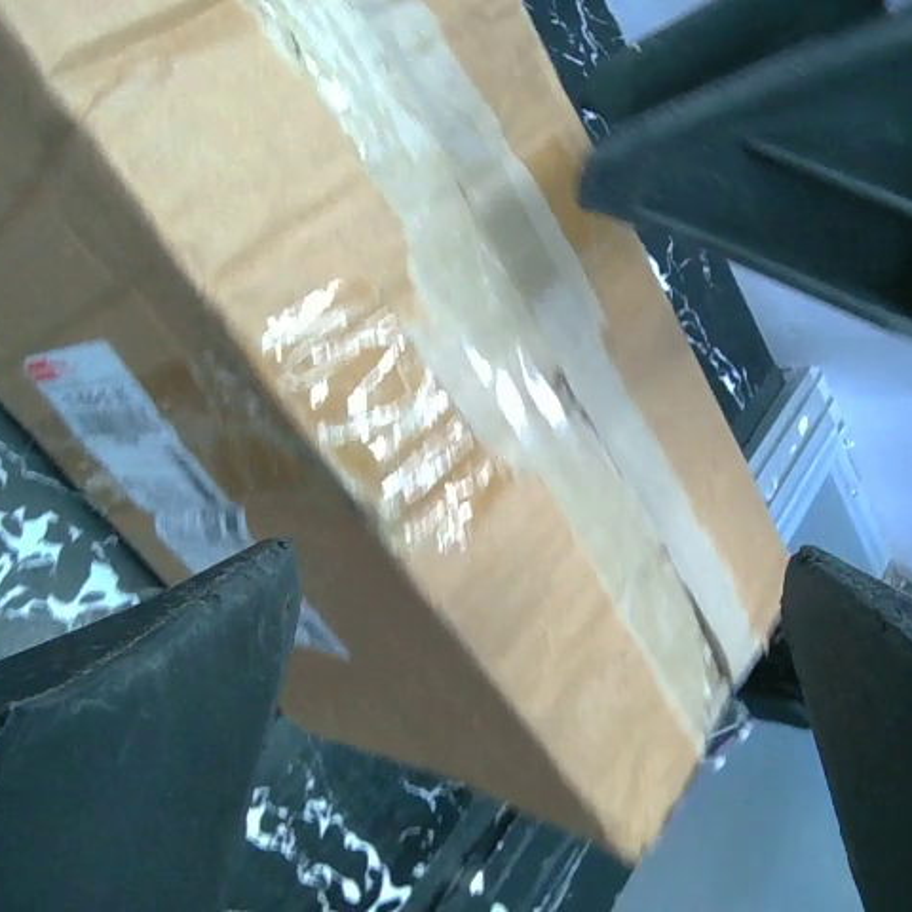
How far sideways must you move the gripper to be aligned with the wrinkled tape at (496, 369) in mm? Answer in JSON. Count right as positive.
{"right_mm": -11}
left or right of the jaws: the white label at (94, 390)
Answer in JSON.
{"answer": "left"}
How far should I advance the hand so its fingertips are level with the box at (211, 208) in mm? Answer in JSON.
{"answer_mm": 61}
